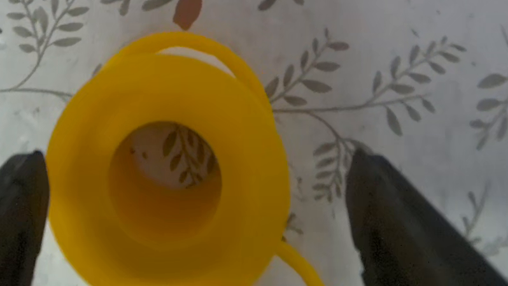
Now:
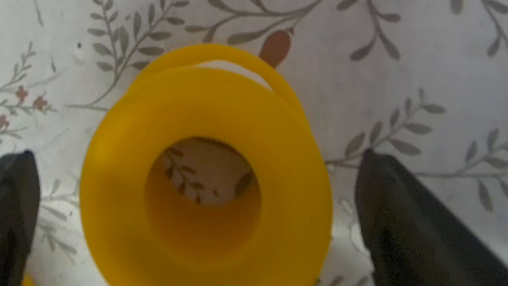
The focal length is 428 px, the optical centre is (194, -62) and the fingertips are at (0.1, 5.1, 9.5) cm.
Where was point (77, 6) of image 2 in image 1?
out of view
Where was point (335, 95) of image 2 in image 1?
[247, 45]
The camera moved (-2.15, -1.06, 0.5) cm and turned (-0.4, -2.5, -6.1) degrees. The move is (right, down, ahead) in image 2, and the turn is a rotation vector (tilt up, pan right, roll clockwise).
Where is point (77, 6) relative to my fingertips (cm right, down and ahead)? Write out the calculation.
Match in image 1: out of view, so can't triangulate
Estimated depth ≈ 12.9 cm
Right of the camera ≈ -3.5 cm
Down from the camera ≈ 1.9 cm
From the fingertips = (right, down, depth) - fingertips = (-3.5, 1.9, 12.9) - (0.1, 5.1, 9.5) = (-3.6, -3.2, 3.4) cm
Between the fingers? no
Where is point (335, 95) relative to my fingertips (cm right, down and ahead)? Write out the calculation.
Match in image 1: (247, 45)
Lens distortion: small
Corrected for the turn = (247, 45) rotated by (0.4, 2.5, 6.1) degrees = (254, 48)
Shift in x = 254 - 335 = -81 px
Pixels from centre = 254 - 194 = 60 px
Depth = (focal length · move right - pixels from centre · move ahead) / shift = (428 · (-2.15) - 60 · 0.5) / (-81) = (-920.2 - 30) / (-81) = -950.2 / (-81) = 11.7 cm
Right of the camera ≈ 3.9 cm
Down from the camera ≈ 4.0 cm
From the fingertips = (right, down, depth) - fingertips = (3.9, 4.0, 11.7) - (0.1, 5.1, 9.5) = (3.8, -1.1, 2.2) cm
Between the fingers? no
